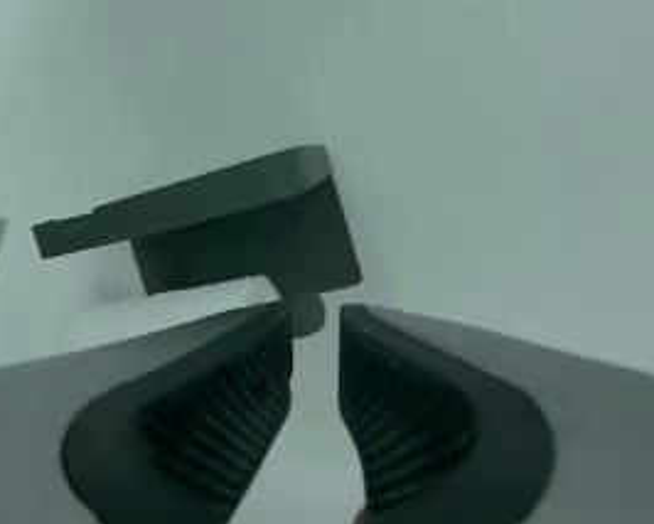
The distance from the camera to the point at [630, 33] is 7.3 inches.
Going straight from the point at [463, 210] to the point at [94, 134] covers 11.4 inches.
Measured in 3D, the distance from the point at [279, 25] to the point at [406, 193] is 5.7 inches.
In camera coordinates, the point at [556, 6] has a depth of 7.3 inches.
